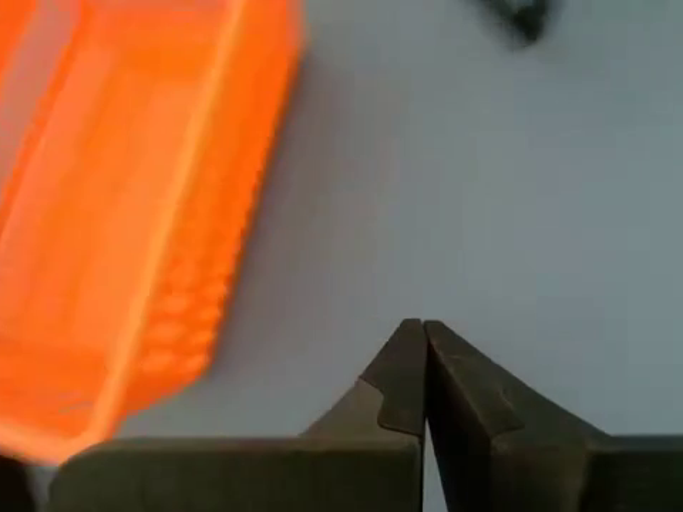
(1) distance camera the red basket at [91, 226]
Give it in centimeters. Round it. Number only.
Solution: 17
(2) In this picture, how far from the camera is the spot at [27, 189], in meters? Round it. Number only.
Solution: 0.18
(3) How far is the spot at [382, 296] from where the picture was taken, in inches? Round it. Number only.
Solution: 6
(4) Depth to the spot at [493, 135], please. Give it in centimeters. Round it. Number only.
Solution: 15
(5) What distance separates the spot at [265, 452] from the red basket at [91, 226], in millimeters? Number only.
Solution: 163
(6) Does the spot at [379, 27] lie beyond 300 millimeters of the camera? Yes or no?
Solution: No.
